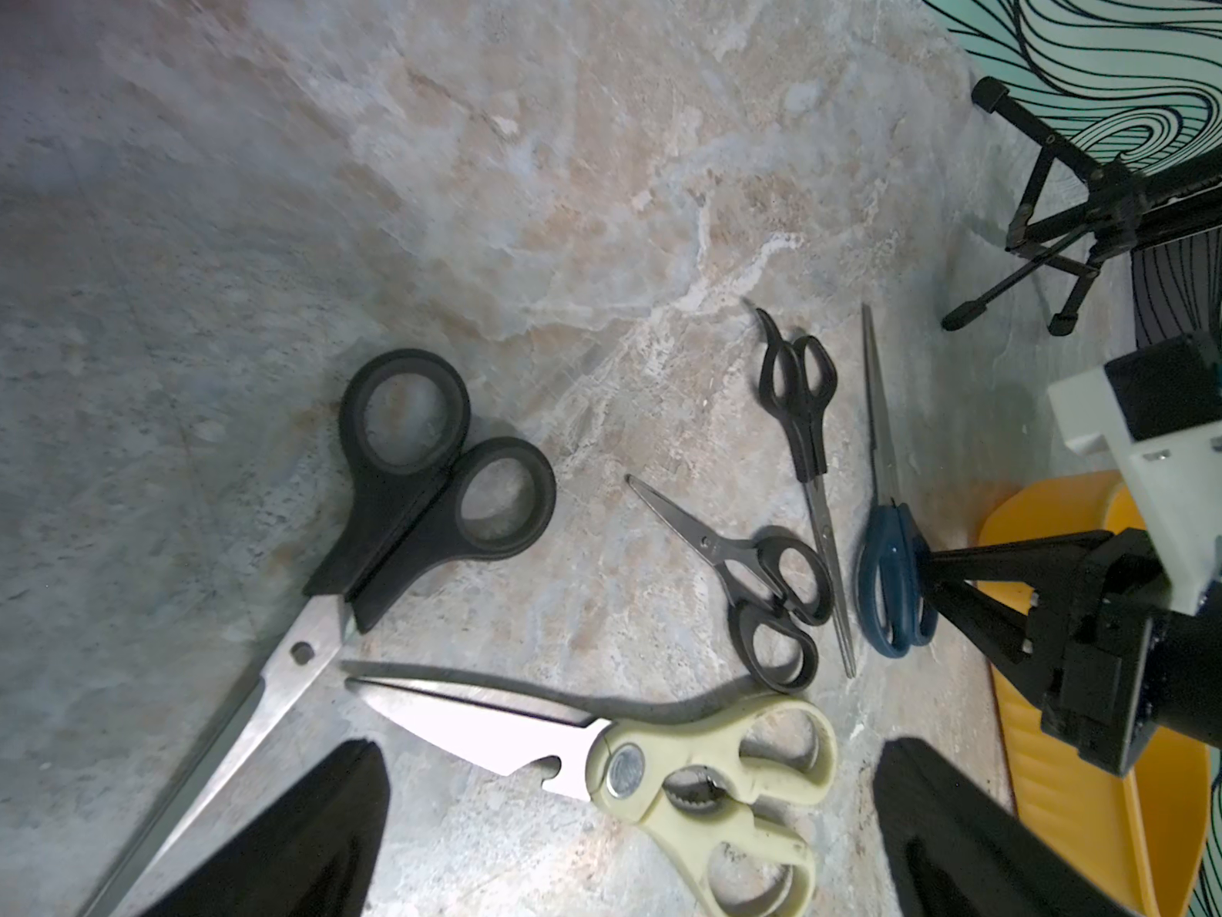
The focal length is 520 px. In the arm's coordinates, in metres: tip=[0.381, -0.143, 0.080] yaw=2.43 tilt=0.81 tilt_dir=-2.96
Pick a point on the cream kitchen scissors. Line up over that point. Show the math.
Cream kitchen scissors: pixel (701, 768)
Where the gripper would land: (499, 683)
Error right in the image ~ 0.079 m
Error up in the image ~ -0.041 m
Image right, in the arm's axes = (cos(yaw), sin(yaw)) = (cos(2.43), sin(2.43)) = (-0.757, 0.653)
Image up, in the arm's axes = (-sin(yaw), cos(yaw)) = (-0.653, -0.757)
Move = error right * image right + error up * image up = 0.079 * (-0.757, 0.653) + (-0.041) * (-0.653, -0.757) = (-0.033, 0.083) m
New position = tip + move = (0.381, -0.143) + (-0.033, 0.083) = (0.348, -0.060) m
Length of the move = sqrt((-0.033)**2 + 0.083**2) = 0.089 m
Lined up already (within 0.02 m)? 0.089 >= 0.02, so no
